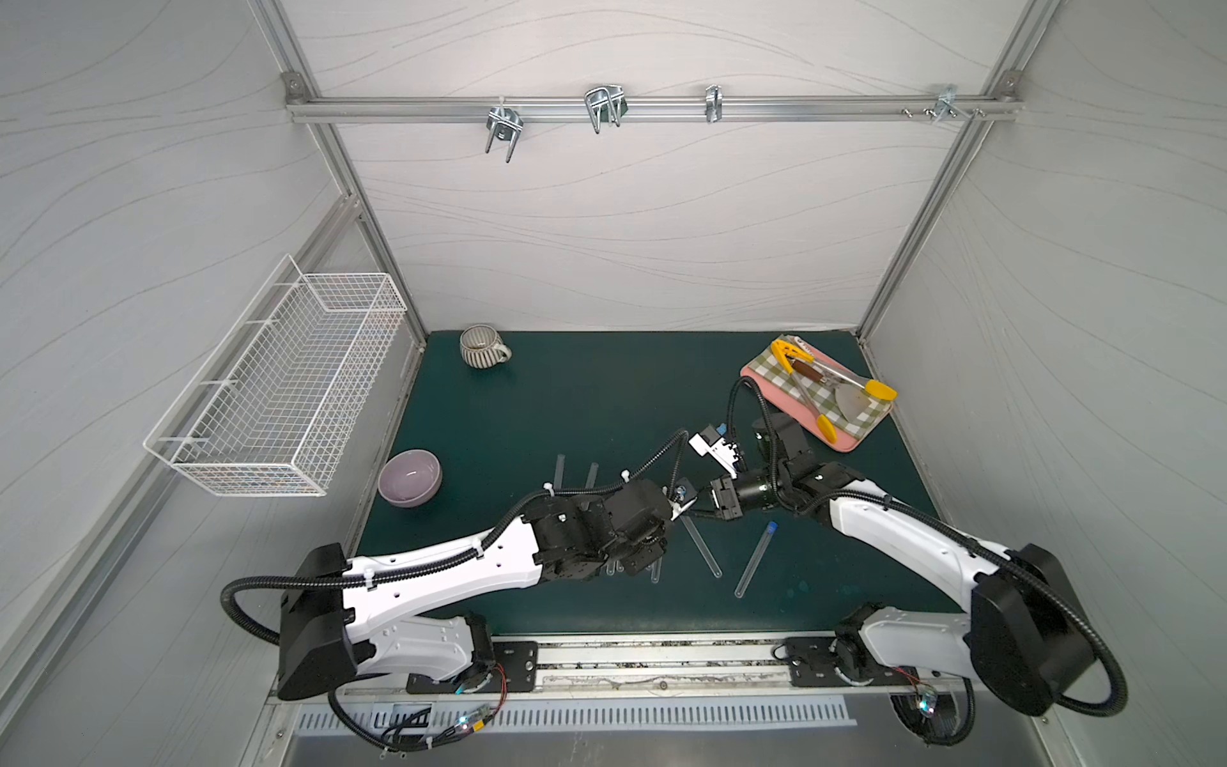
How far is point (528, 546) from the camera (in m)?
0.489
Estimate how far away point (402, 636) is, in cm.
52.2
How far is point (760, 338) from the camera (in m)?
1.188
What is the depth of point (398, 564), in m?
0.443
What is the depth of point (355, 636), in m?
0.416
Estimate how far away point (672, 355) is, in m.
1.173
